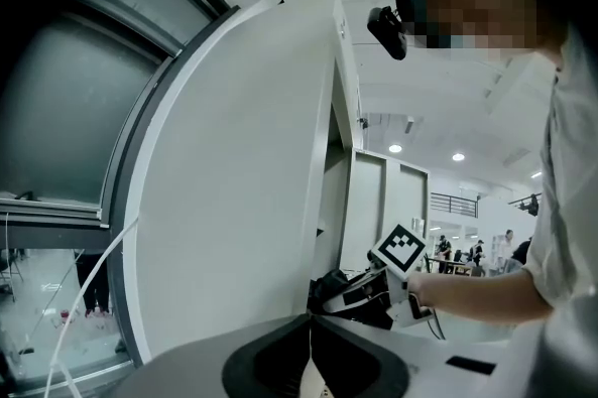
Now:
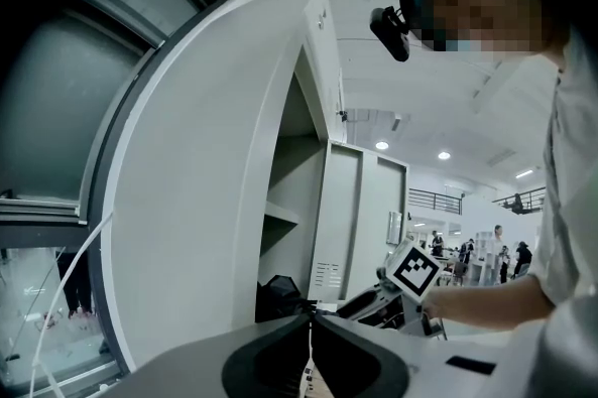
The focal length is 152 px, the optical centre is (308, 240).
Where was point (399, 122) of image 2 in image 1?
[412, 124]
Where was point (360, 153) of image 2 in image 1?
[383, 161]
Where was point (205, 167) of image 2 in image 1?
[264, 179]
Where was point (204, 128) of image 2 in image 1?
[258, 139]
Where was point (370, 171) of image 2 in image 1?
[393, 179]
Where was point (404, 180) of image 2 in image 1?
[426, 187]
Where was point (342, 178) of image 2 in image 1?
[366, 186]
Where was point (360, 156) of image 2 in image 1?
[383, 164]
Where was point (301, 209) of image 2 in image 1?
[326, 216]
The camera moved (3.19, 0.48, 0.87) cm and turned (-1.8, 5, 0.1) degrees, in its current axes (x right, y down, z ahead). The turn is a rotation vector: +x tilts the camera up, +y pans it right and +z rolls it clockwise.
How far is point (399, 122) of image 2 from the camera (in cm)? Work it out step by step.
Match in image 1: (412, 124)
Lens distortion: too large to triangulate
Estimated depth ≈ 307.1 cm
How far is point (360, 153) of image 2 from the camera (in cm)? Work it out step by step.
Match in image 1: (383, 161)
Lens distortion: too large to triangulate
Estimated depth ≈ 35.9 cm
